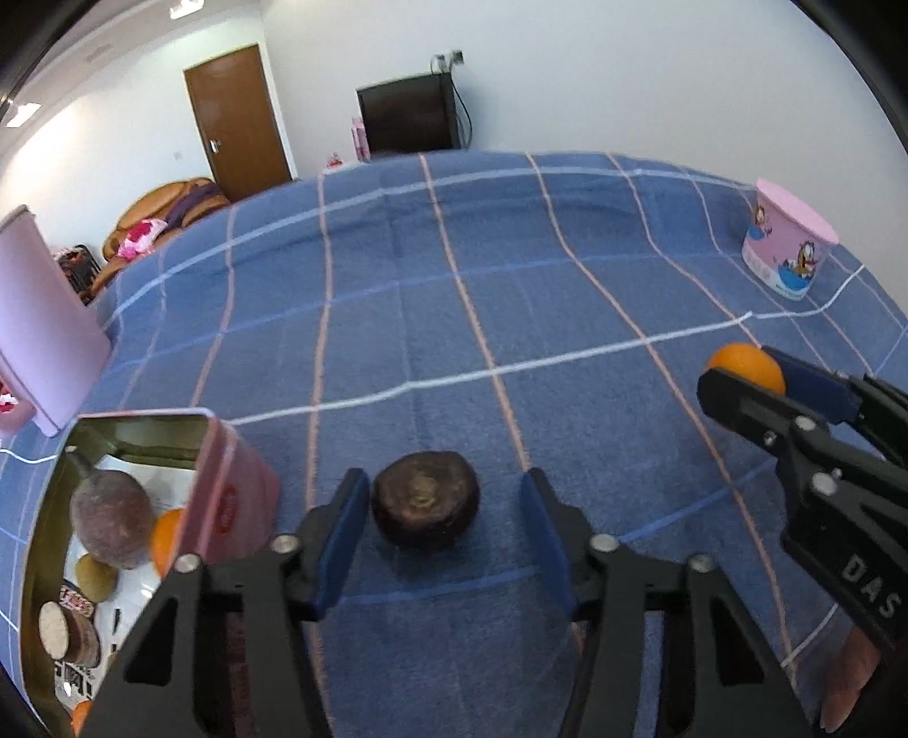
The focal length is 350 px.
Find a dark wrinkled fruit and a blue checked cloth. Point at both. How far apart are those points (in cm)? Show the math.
Dark wrinkled fruit: pixel (427, 495), depth: about 10.6 cm
Blue checked cloth: pixel (468, 303), depth: about 20.2 cm
Offset across the image: about 8.7 cm
Depth offset = 20.2 - 10.6 = 9.6 cm
Distance = sqrt(offset across the image^2 + depth offset^2) = sqrt(8.7^2 + 9.6^2) = 13.0 cm
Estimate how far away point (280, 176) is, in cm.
319.7
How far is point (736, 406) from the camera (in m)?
0.09
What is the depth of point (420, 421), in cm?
15.1
